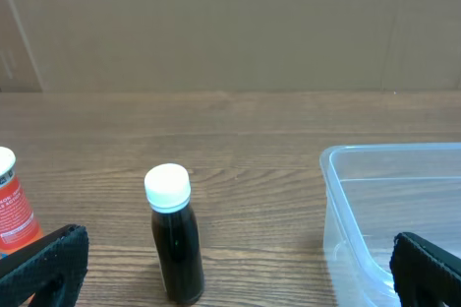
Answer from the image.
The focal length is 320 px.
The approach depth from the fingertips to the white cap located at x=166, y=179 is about 4.2 inches.
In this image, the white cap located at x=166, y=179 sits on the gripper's left.
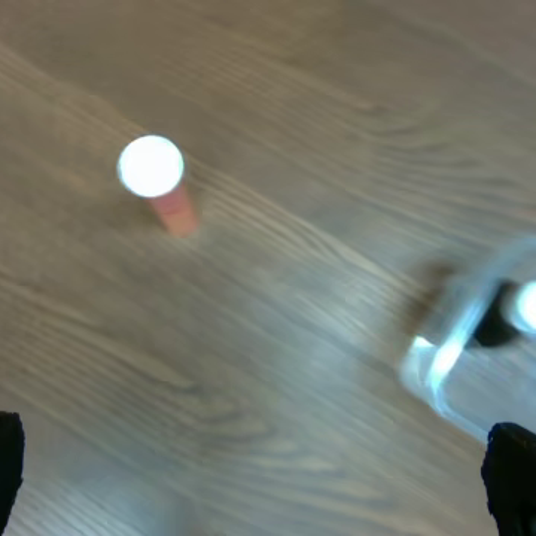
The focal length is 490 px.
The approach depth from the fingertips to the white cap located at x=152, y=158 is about 7.9 inches.
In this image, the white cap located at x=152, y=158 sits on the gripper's left.
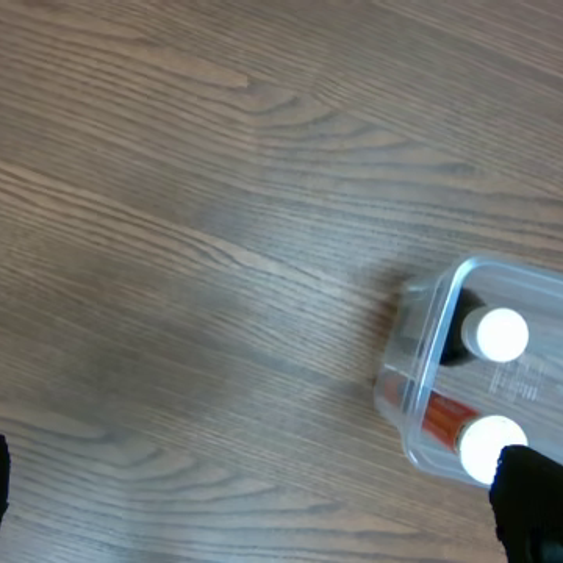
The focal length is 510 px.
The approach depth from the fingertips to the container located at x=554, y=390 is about 10.0 inches.
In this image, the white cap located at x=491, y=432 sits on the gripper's right.
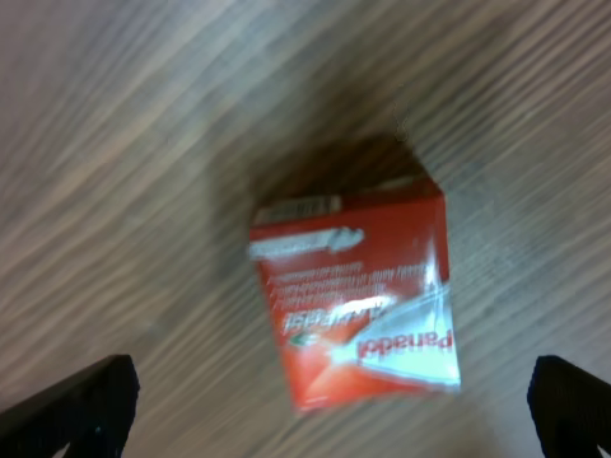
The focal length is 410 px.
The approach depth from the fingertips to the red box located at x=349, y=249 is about 2.2 inches.
